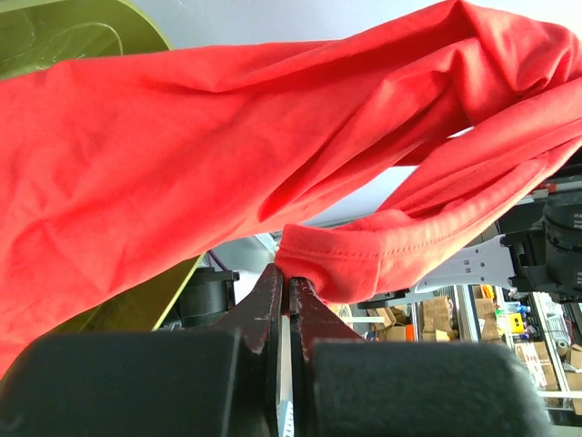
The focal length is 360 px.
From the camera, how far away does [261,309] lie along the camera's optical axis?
0.320 feet

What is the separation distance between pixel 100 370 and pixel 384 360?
1.08 inches

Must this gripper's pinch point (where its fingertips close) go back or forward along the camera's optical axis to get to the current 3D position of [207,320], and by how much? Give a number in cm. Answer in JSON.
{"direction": "back", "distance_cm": 6.4}

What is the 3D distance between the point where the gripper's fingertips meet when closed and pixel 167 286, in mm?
272

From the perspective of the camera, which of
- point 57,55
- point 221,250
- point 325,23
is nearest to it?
point 57,55

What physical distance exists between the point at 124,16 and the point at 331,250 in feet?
1.305

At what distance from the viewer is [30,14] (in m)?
0.300

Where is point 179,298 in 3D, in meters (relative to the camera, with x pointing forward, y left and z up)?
(0.458, 0.146, -0.099)

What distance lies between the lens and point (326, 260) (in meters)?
0.135

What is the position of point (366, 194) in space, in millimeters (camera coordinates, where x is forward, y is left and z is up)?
(827, -174, 64)

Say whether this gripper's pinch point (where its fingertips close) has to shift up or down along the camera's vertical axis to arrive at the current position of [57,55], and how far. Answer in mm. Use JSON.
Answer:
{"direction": "up", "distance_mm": 213}

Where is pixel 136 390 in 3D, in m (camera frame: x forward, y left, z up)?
(0.034, 0.015, -0.016)

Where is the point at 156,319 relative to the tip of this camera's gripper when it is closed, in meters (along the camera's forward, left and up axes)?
(0.200, 0.132, -0.077)

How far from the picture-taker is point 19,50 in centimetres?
35.8

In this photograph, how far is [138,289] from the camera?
39.8 cm

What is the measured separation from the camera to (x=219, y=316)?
8.8cm

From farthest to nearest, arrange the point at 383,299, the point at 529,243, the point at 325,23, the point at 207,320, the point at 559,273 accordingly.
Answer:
the point at 383,299 → the point at 325,23 → the point at 529,243 → the point at 559,273 → the point at 207,320

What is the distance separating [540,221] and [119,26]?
1.648ft

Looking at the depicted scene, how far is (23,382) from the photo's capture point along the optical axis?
32 millimetres

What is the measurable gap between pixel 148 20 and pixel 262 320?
0.428 m

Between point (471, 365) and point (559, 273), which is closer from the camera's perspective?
point (471, 365)

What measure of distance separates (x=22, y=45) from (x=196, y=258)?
274 millimetres

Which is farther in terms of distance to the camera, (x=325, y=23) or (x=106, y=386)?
(x=325, y=23)

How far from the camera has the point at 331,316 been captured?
0.297 feet

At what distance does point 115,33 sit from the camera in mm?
405

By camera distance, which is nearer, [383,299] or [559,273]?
[559,273]

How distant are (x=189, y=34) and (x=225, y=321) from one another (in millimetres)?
545
